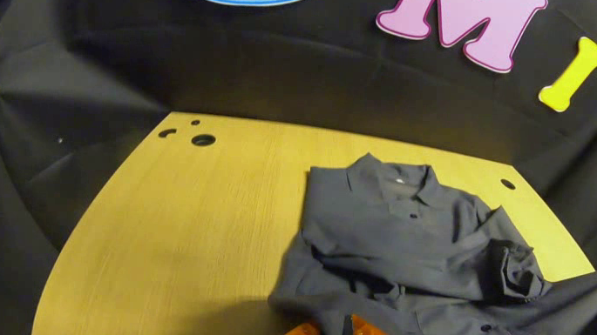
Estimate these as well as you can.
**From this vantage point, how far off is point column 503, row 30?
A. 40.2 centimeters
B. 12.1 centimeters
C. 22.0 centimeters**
A

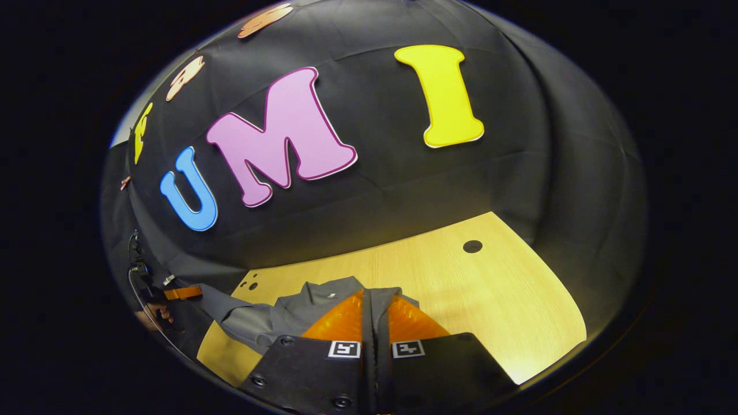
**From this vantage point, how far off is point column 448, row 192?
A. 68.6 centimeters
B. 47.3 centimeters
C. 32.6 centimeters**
B

